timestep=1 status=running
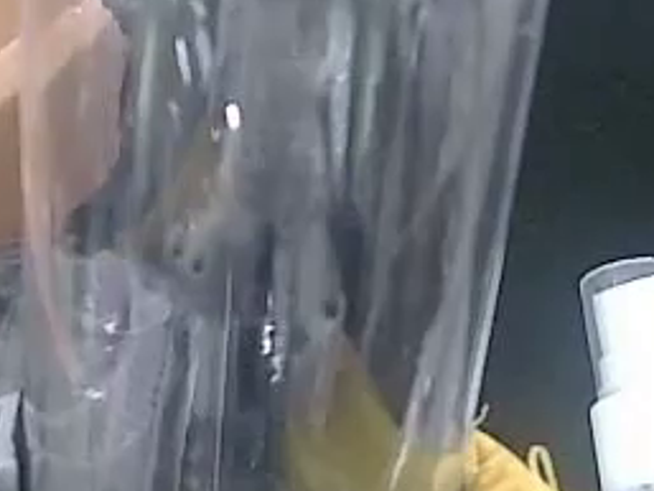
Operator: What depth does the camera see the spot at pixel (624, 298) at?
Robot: Approx. 23.0 centimetres
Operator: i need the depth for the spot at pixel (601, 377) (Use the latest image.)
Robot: Approx. 22.6 centimetres
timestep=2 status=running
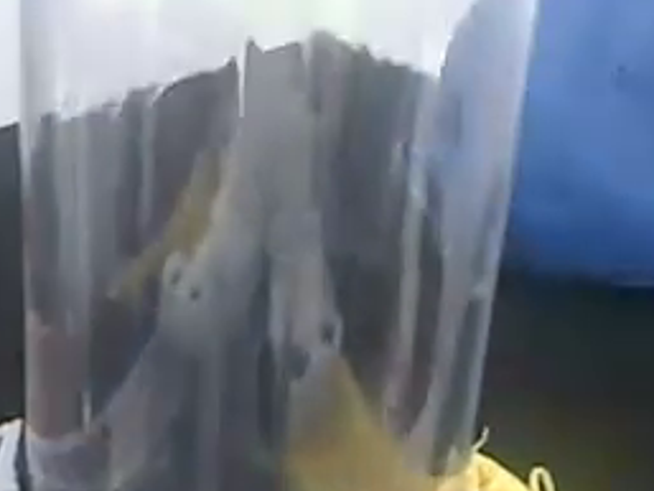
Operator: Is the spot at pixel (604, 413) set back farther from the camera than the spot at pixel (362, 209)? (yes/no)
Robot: Yes
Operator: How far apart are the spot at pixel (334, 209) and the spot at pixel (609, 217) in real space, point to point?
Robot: Approx. 43.3 centimetres
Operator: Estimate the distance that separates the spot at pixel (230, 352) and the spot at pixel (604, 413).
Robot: Approx. 34.7 centimetres
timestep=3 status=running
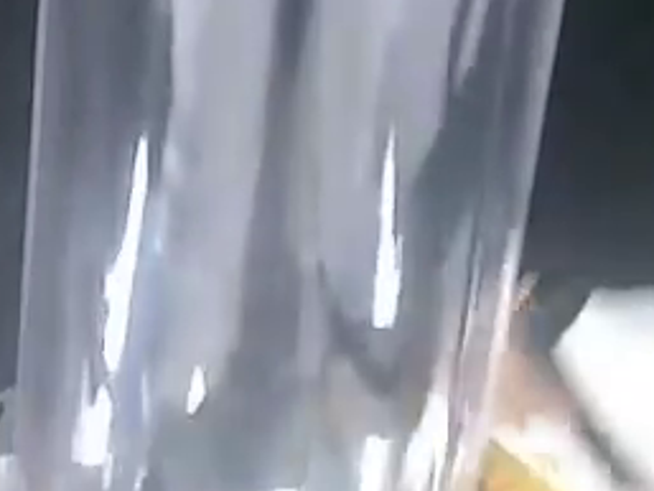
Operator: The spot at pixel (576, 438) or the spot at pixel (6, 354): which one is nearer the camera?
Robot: The spot at pixel (6, 354)
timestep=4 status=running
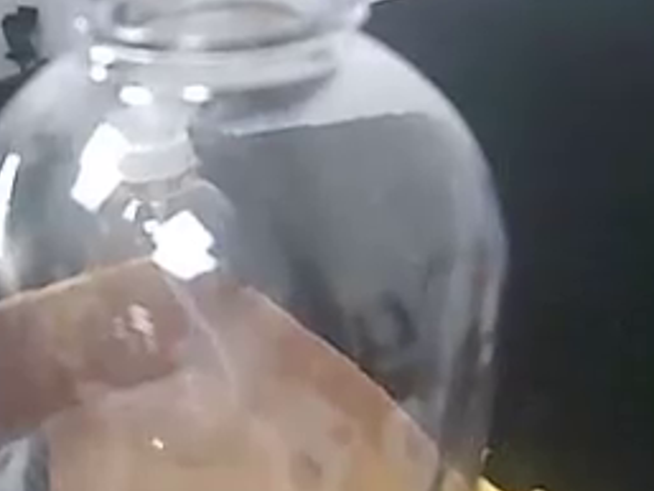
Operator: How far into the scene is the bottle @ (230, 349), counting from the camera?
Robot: Approx. 8.6 centimetres
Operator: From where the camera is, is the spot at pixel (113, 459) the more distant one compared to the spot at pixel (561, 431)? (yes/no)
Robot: No
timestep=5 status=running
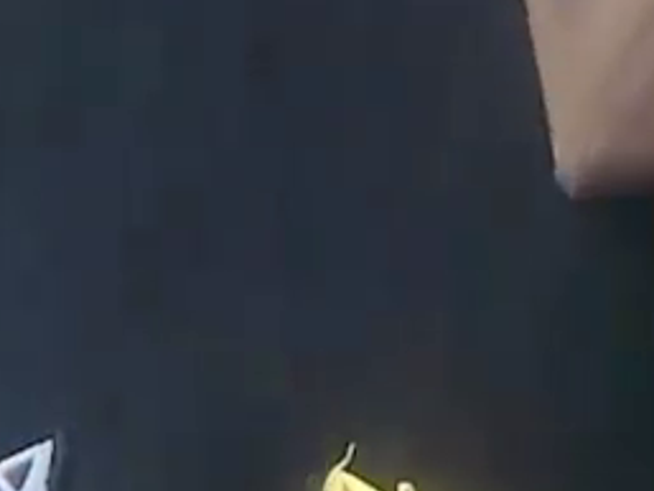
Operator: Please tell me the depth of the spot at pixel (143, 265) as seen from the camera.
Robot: Approx. 17.5 centimetres
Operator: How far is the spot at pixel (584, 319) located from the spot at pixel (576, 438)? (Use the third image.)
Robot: Approx. 2.3 centimetres
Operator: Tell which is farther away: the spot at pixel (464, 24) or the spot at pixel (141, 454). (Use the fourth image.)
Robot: The spot at pixel (464, 24)
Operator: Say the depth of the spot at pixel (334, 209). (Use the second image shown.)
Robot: Approx. 9.6 centimetres
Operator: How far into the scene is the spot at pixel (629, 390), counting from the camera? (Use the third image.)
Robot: Approx. 20.0 centimetres
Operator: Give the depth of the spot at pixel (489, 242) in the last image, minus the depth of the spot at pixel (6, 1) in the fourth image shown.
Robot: -142.7 centimetres
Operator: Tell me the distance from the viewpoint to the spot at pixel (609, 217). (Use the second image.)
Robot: Approx. 51.3 centimetres
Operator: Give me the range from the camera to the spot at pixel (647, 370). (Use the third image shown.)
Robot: Approx. 19.8 centimetres
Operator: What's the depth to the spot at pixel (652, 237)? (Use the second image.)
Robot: Approx. 51.5 centimetres
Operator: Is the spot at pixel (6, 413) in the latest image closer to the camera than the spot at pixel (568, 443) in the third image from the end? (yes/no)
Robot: Yes
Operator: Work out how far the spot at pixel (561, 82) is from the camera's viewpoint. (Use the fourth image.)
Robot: Approx. 58.3 centimetres
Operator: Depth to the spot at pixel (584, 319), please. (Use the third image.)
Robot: Approx. 19.2 centimetres
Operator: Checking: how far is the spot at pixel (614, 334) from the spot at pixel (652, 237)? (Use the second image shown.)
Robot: Approx. 5.6 centimetres
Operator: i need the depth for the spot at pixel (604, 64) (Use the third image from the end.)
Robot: Approx. 17.2 centimetres
